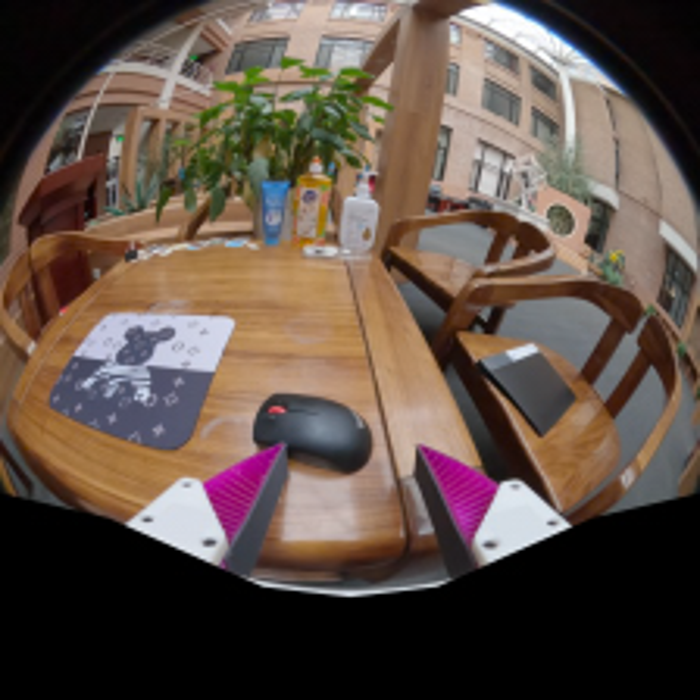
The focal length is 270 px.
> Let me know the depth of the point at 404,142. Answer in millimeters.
1304
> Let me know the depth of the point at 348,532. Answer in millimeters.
158
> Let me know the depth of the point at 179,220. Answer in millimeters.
1754
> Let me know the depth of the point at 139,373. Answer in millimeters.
236
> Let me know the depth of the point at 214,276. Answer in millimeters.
448
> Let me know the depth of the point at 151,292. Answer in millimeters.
383
